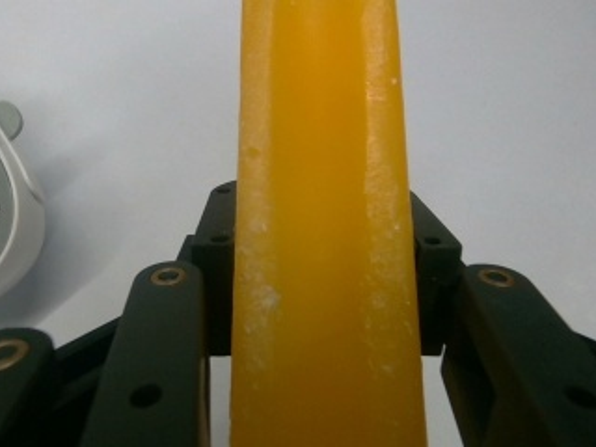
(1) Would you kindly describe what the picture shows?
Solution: A yellow-orange bar with whitish marks stands out in front of a dark gripper, with a white surface behind and part of a white rounded object at the left edge.
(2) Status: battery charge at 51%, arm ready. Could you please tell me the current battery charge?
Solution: The battery charge is at 51%.
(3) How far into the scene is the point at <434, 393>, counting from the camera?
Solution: 0.207 metres
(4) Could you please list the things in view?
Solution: Yellow-orange bar, dark gripper, white rounded object, white surface
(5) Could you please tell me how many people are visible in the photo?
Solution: No people
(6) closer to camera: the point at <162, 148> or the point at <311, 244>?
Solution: the point at <311, 244>
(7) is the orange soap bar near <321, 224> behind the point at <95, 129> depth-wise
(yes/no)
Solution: no
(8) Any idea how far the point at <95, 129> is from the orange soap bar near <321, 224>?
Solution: 0.198 metres
